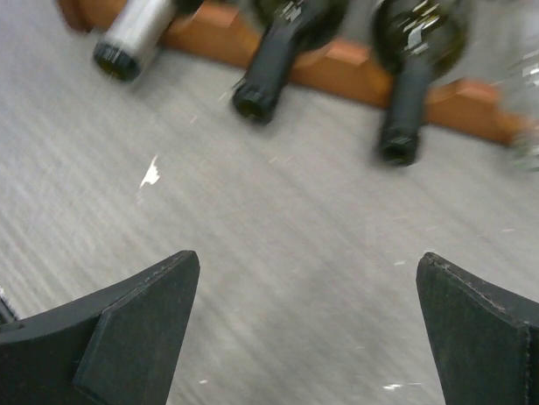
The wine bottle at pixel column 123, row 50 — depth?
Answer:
24 cm.
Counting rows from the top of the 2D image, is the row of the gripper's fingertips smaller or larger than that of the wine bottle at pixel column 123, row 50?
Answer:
Larger.
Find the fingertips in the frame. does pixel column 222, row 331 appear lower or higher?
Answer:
Lower.
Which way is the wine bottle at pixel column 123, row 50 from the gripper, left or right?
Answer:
Left.
